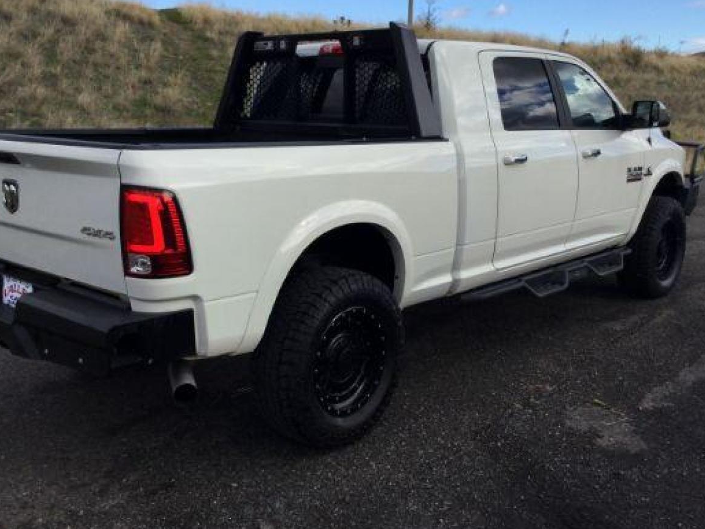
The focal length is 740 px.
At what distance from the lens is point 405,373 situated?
14.2 feet

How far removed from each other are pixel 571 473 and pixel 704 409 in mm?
1102

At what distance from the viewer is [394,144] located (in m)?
3.47

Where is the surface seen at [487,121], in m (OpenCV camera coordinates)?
(0.74, -0.79, 4.07)

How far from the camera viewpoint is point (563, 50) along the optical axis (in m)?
30.4

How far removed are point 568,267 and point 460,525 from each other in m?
2.43

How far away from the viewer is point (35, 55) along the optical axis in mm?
14152

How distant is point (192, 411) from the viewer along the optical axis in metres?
3.77

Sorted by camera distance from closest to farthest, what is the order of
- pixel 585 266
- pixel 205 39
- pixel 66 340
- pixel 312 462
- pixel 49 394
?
pixel 66 340 → pixel 312 462 → pixel 49 394 → pixel 585 266 → pixel 205 39

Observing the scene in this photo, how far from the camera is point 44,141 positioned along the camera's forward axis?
119 inches

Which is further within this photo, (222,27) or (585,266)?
(222,27)

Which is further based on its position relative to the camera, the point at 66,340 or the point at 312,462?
the point at 312,462

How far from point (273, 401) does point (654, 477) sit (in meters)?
1.63

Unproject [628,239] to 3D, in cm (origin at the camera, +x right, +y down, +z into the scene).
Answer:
(204, -19, 553)

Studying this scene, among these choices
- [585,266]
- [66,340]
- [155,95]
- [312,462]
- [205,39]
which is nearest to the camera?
[66,340]

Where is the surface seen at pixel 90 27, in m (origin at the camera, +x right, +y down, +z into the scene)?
(-5.96, -5.40, 16.49)

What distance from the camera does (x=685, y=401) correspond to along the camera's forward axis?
13.0ft

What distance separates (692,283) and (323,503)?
4.59 metres

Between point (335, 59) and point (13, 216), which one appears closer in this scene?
point (13, 216)

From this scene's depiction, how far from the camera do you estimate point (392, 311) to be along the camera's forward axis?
11.3 feet

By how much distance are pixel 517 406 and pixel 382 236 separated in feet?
3.74

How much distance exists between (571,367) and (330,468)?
1846 mm

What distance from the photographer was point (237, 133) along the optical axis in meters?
4.77
